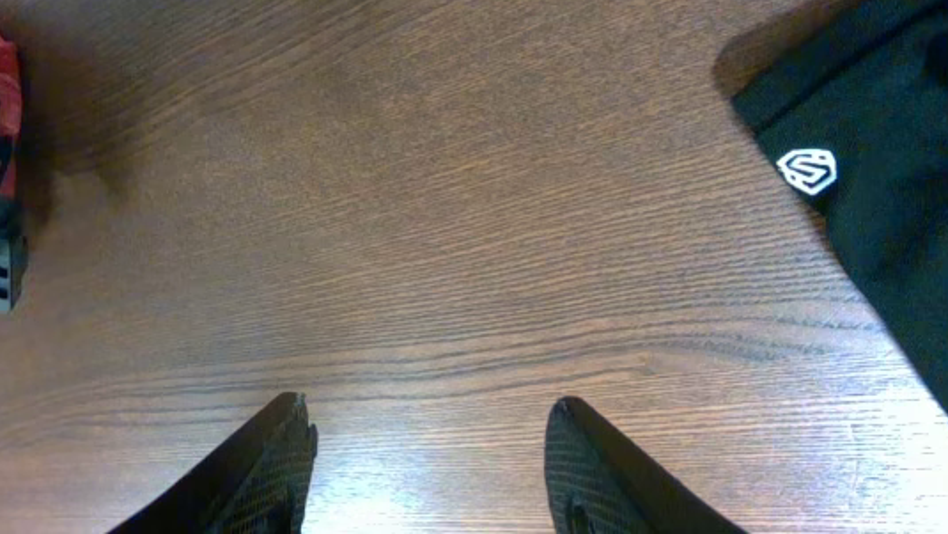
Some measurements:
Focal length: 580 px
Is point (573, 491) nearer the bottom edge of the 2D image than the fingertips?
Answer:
Yes.
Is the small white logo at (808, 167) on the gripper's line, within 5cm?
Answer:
No.
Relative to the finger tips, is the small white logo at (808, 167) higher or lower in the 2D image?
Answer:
Higher.
